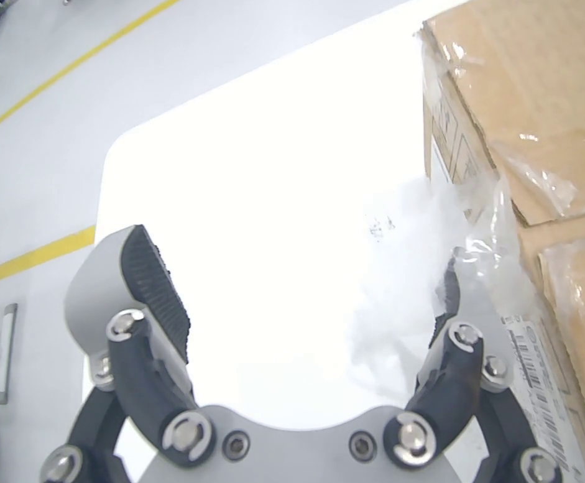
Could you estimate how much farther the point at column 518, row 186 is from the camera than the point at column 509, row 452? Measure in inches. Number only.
1.7
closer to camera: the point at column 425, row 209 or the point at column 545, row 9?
point at column 545, row 9
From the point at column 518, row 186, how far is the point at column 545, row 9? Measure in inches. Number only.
3.6
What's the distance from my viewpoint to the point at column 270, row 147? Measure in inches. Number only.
14.4
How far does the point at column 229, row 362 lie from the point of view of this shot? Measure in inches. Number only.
12.3
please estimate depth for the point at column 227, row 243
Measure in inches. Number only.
13.8
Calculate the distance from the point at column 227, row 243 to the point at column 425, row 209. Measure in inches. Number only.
8.6
